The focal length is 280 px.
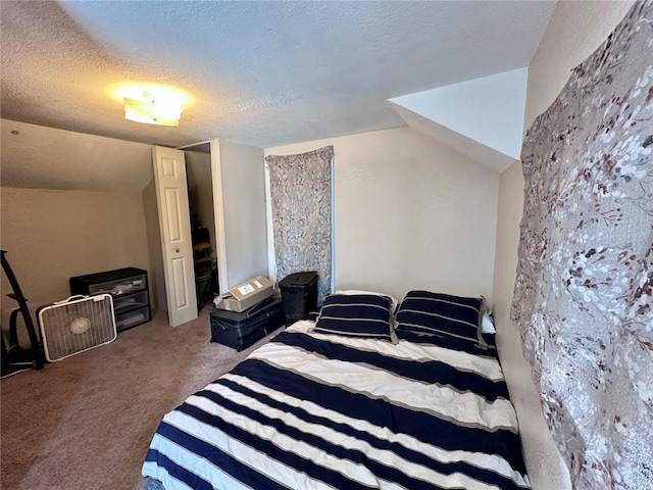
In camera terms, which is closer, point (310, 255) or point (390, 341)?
point (390, 341)

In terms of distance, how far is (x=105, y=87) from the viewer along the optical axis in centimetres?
163

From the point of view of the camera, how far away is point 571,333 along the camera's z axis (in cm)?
59

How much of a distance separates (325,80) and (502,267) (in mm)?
1675

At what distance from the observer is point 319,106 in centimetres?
203

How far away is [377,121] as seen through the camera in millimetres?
2412

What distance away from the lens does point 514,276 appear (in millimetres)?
1501

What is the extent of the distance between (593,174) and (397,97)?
155 centimetres

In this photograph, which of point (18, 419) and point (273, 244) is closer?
point (18, 419)

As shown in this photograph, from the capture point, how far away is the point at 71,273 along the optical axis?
10.3 feet

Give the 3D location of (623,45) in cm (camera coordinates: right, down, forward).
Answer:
(55, -37, 51)

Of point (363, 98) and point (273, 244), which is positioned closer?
point (363, 98)

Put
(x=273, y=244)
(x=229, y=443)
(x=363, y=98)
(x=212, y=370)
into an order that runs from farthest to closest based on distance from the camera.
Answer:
(x=273, y=244), (x=212, y=370), (x=363, y=98), (x=229, y=443)

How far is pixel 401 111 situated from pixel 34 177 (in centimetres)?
347

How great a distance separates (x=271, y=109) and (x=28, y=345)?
3.32 metres

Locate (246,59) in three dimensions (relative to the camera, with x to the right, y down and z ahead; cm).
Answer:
(-39, -91, 136)

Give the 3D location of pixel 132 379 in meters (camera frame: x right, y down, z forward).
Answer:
(-1.63, 1.13, 2.33)

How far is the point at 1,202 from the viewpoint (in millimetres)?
2635

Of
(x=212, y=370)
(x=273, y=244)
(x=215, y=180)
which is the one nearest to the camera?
(x=212, y=370)

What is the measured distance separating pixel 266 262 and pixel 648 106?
353 centimetres

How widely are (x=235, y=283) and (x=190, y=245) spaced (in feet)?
2.49

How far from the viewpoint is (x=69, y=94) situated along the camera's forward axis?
5.68 ft

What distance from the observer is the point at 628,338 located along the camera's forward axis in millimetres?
408
